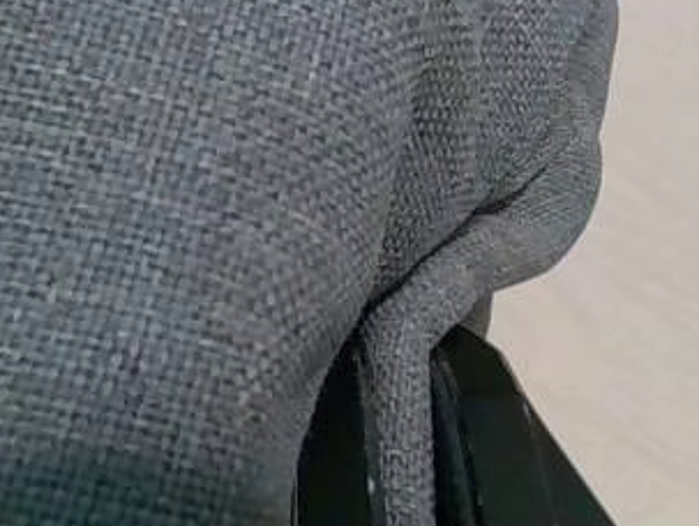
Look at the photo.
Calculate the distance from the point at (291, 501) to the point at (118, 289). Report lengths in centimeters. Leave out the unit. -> 2.1
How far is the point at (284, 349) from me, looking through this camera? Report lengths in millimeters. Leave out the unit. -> 65
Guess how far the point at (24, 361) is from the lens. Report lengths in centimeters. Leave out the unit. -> 6.0
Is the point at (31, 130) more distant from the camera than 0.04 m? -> Yep
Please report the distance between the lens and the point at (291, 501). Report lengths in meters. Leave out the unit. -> 0.070
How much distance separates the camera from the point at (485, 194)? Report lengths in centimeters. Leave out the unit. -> 10.3
